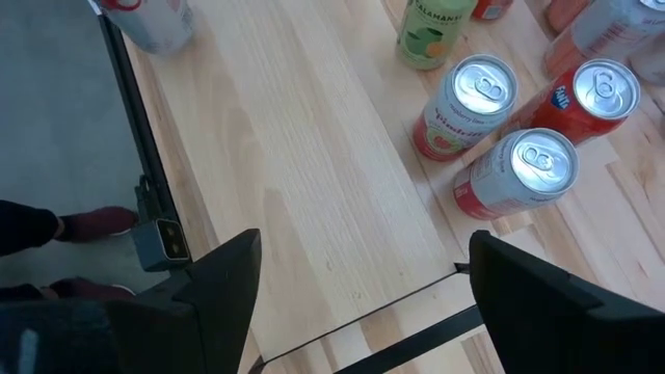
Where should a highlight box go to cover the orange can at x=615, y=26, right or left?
right

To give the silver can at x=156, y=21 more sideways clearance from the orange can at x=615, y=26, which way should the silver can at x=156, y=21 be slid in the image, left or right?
left

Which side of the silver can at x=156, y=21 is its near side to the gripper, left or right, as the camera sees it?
right

